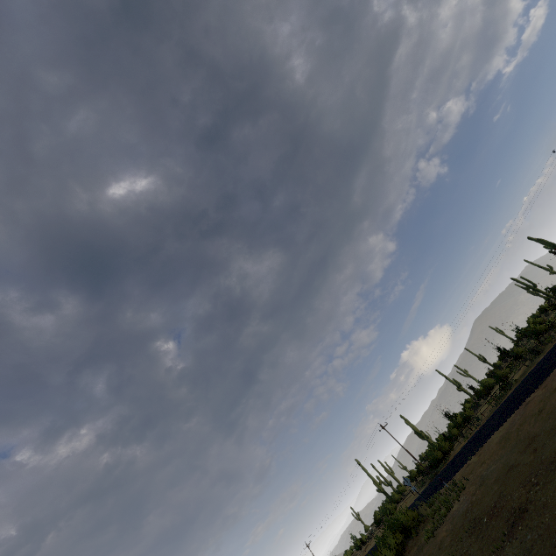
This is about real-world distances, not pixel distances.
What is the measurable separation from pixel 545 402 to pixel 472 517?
723 centimetres

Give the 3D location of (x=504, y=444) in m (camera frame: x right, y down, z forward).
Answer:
(13.64, 10.00, 16.84)

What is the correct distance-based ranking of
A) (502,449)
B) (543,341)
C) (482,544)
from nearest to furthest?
1. (482,544)
2. (502,449)
3. (543,341)

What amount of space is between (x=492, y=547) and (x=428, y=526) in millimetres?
12077

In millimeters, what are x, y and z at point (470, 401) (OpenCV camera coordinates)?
(41718, 26746, 60639)

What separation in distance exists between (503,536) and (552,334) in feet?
89.8

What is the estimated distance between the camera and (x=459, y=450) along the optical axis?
3171 centimetres

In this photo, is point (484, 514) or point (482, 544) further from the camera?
point (484, 514)

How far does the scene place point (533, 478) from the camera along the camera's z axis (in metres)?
10.7

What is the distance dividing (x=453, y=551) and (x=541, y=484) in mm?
6249

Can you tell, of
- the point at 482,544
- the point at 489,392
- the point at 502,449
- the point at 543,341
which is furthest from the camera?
the point at 489,392

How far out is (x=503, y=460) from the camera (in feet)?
50.0

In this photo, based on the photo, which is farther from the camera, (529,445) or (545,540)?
(529,445)

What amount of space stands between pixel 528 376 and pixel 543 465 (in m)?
18.3

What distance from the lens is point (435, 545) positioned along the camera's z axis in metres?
15.8

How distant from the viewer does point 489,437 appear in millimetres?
21347

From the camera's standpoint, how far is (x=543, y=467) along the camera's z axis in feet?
35.0

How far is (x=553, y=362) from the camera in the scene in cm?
1914

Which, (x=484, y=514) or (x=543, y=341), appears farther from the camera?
(x=543, y=341)

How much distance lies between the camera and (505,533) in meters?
9.79

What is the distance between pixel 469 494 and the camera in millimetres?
16391

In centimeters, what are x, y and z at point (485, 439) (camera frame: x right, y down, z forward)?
(1638, 1272, 2211)

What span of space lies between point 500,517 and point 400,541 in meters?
13.1
